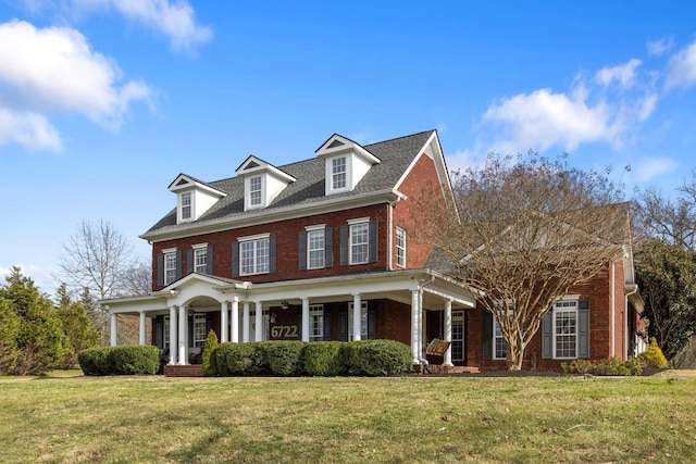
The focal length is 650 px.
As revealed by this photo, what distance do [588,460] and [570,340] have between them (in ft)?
48.4

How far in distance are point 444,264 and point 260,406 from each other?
13.0 meters

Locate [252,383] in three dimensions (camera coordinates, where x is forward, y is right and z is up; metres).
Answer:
(16.52, -2.41, -3.83)

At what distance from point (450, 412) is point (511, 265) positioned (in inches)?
376

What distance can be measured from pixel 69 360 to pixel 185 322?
11543 millimetres

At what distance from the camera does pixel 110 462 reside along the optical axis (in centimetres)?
982

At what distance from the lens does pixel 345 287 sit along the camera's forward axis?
21547 millimetres

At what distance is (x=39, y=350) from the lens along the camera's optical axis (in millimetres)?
28672

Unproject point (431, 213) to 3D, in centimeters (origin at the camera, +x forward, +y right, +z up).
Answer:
(2039, 260, 58)

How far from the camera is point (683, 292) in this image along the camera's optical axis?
27.8 metres

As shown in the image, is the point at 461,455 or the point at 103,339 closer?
the point at 461,455

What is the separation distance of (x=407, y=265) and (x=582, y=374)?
8.76 m

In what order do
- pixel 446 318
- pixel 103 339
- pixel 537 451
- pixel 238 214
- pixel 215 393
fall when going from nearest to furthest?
pixel 537 451 → pixel 215 393 → pixel 446 318 → pixel 238 214 → pixel 103 339

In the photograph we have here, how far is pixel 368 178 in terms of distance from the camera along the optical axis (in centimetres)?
2433

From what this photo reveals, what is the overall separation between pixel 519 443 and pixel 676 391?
449cm

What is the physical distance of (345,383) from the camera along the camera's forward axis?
1515 cm

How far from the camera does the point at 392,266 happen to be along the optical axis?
2267cm

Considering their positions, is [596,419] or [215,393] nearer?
[596,419]

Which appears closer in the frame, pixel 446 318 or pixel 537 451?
pixel 537 451

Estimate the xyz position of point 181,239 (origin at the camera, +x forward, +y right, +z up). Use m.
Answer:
(28.80, -7.37, -0.34)

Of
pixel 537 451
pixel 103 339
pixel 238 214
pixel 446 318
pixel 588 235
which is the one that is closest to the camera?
pixel 537 451

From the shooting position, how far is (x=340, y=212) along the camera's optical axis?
23.9 meters

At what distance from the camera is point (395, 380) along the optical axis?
15477mm
